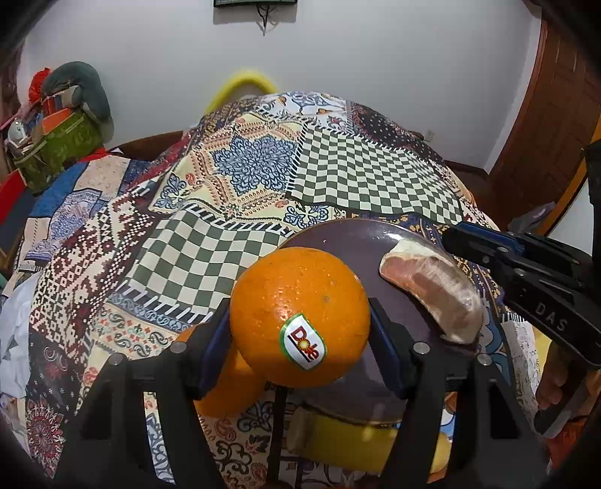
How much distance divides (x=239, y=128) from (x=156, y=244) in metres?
0.243

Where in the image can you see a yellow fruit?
(349, 440)

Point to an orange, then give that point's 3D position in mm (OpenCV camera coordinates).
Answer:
(301,316), at (0, 27, 80)

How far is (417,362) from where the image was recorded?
0.210ft

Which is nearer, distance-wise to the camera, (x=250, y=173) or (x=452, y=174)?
(x=250, y=173)

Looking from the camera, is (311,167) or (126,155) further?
(126,155)

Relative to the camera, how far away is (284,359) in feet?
0.257

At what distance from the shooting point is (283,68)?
96.8 cm

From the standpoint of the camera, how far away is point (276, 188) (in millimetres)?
284

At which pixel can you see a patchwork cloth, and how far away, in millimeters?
[240, 181], 281 millimeters

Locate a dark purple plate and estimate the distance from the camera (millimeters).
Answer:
[353, 241], 226 millimeters

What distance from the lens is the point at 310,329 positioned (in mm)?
79

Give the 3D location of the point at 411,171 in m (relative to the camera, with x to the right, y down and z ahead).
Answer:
(0.182, -0.117, 0.339)

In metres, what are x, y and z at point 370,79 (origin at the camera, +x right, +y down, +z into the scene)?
(0.402, -0.942, 1.054)

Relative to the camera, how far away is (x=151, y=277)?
16.2 centimetres

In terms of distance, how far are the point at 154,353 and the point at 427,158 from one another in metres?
0.544

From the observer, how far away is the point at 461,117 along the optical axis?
1232 mm

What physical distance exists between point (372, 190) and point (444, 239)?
0.580 ft

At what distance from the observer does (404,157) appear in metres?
0.375

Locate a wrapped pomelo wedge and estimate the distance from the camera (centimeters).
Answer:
(436, 290), 16.9 centimeters

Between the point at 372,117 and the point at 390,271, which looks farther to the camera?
the point at 372,117

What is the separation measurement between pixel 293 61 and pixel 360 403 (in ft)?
4.396
